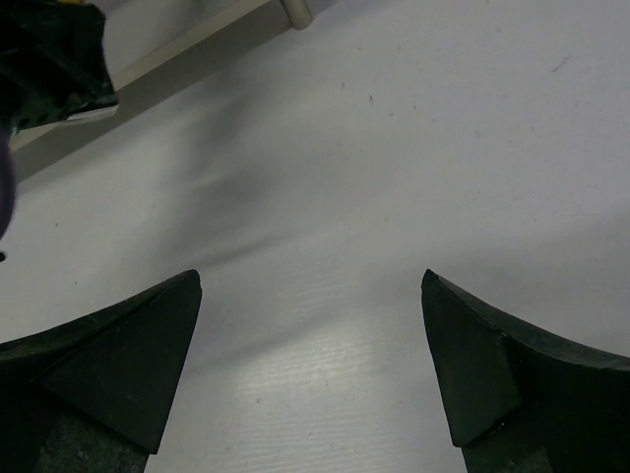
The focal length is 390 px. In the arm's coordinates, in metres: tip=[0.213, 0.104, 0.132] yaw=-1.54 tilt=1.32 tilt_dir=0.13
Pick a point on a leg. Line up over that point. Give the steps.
Leg: pixel (300, 17)
Where the gripper would land: (387, 337)
Offset right in the image: about -0.069 m
Offset up in the image: about 0.339 m
Image right, in the arm's axes = (cos(yaw), sin(yaw)) = (cos(-1.54), sin(-1.54)) = (0.031, -1.000)
Image up, in the arm's axes = (-sin(yaw), cos(yaw)) = (1.000, 0.031)
Move = offset right * image right + offset up * image up = -0.069 * (0.031, -1.000) + 0.339 * (1.000, 0.031) = (0.337, 0.080) m
New position = tip + move = (0.213, 0.104) + (0.337, 0.080) = (0.550, 0.184) m
Length of the move = sqrt(0.337^2 + 0.080^2) = 0.346 m
Lined up already (within 0.02 m)? 0.346 >= 0.02, so no
